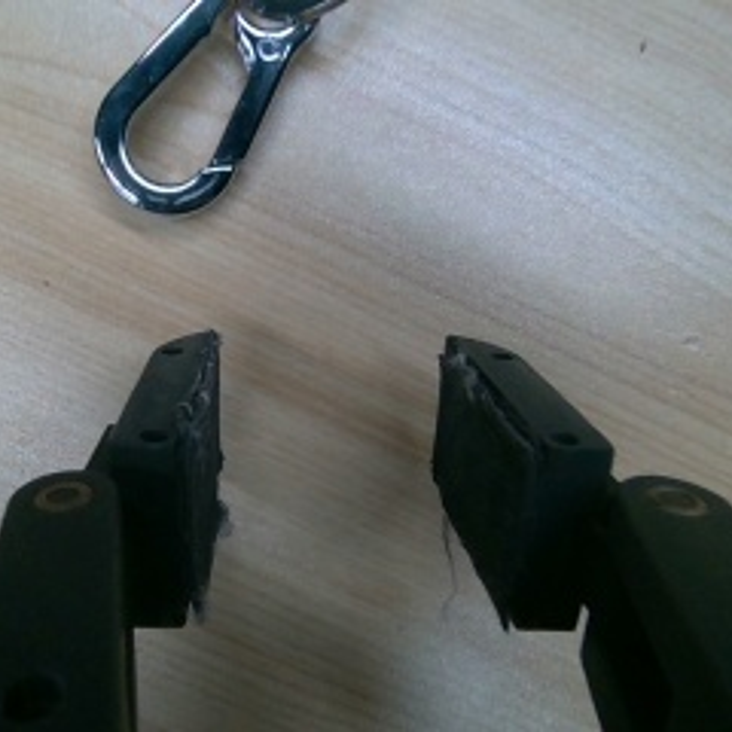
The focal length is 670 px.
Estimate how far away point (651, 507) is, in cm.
6.7
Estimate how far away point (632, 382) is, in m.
0.12
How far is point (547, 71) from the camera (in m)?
0.11
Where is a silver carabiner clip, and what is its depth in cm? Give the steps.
Position in the image: (260, 47)
Endpoints: (151, 48), (259, 117)
Apparent size = sqrt((259 - 151)^2 + (117 - 48)^2) = 128 px
Physical size ≈ 2.0 cm
Distance = focal length * physical size / apparent size = 670 * 2.0 / 128 = 10.5 cm
